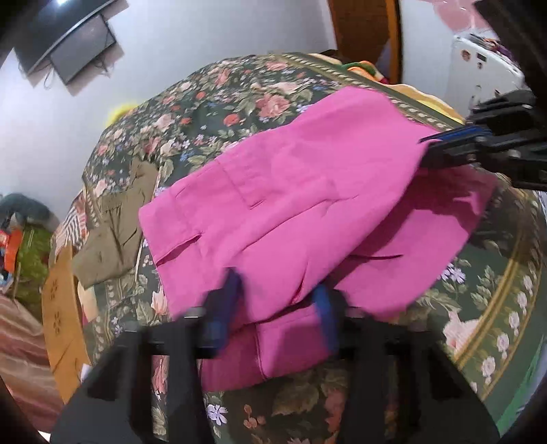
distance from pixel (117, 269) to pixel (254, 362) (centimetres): 35.7
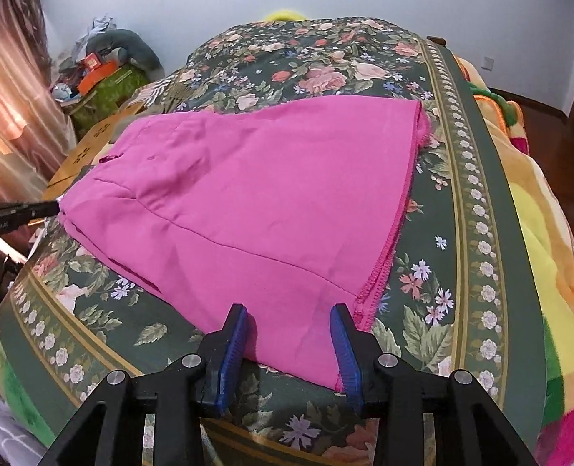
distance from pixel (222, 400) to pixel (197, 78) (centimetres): 75.3
